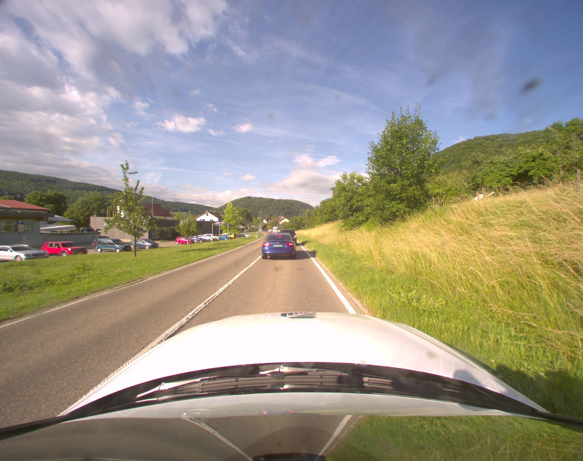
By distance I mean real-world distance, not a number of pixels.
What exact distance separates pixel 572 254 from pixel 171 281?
28.8 ft

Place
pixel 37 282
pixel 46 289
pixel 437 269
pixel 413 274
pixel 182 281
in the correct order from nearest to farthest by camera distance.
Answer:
pixel 437 269, pixel 413 274, pixel 182 281, pixel 46 289, pixel 37 282

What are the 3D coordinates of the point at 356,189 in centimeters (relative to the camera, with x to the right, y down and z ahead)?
(595, -387, 2146)

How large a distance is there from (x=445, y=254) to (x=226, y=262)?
336 inches

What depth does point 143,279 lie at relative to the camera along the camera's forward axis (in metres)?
7.19

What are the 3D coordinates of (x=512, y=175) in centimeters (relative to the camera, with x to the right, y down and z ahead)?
(2288, -556, 2303)

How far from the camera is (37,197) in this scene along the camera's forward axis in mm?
69420

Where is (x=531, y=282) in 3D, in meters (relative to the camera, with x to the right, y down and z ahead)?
(3.98, 0.88, 3.68)

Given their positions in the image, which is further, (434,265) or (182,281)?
(182,281)

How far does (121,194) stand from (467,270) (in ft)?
74.0

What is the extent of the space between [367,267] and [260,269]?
156 inches

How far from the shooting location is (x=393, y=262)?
7.00m

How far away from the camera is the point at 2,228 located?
93.2 ft

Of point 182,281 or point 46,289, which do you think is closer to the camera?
point 182,281

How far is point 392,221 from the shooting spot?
15277 mm

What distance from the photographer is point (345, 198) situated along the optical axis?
2110cm

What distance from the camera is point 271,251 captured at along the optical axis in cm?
1071

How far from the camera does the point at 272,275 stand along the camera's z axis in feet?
24.3

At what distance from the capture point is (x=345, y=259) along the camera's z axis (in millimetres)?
8971

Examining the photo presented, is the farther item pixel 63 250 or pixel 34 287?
pixel 63 250

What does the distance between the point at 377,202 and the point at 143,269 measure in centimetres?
1381

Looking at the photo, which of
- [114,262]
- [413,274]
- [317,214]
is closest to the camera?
[413,274]

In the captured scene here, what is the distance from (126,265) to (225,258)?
17.2 ft
